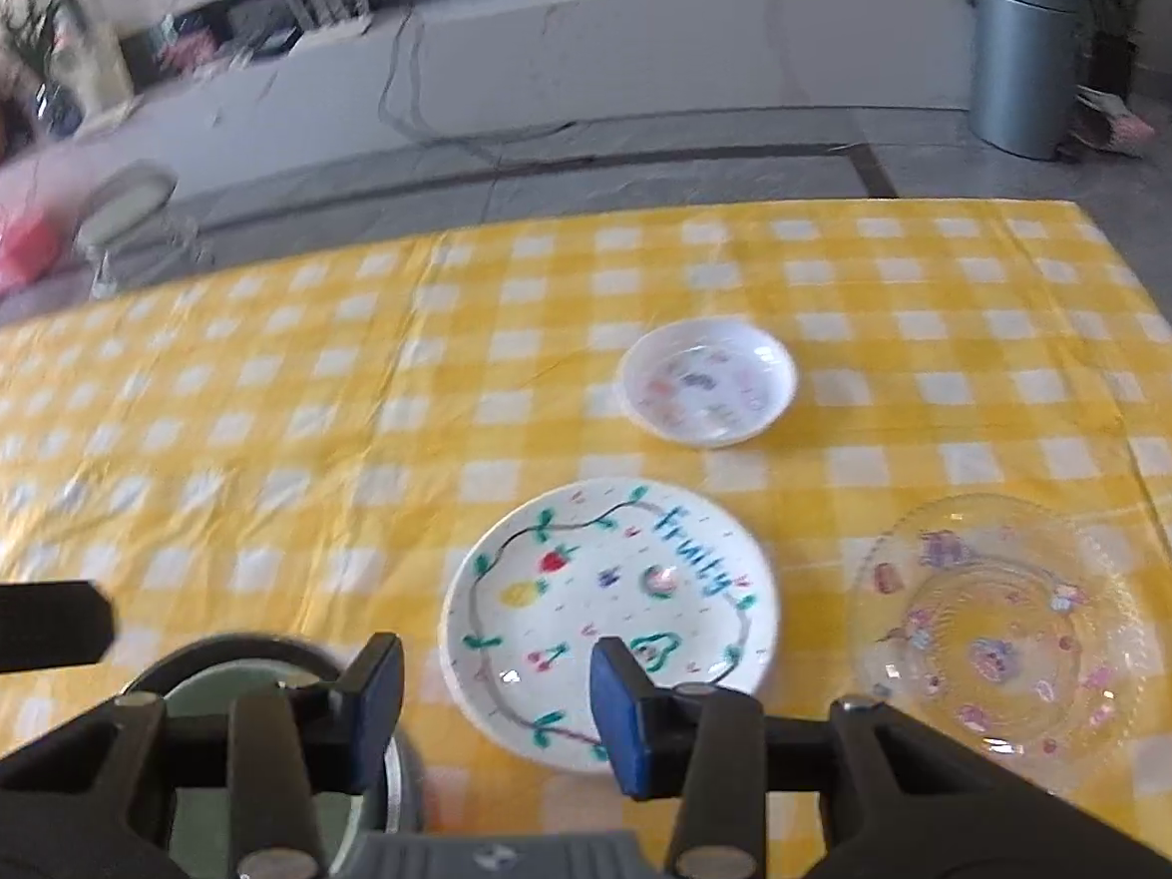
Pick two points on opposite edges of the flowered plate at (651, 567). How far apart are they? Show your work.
True size ≈ 14.9 cm
Edges: (452, 695), (752, 538)
Size in pixels = √((752 − 452)² + (695 − 538)²) = 339 px
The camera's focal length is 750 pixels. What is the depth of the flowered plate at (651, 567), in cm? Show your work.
Distance from the camera = focal length × true size ÷ size in pixels = 750 × 14.9 ÷ 339 = 33.0 cm
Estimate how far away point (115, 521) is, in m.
0.450
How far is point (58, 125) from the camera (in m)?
1.753
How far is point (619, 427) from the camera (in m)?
0.401
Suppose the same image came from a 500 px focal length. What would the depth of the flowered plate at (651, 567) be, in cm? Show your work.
Distance from the camera = focal length × true size ÷ size in pixels = 500 × 14.9 ÷ 339 = 22.0 cm
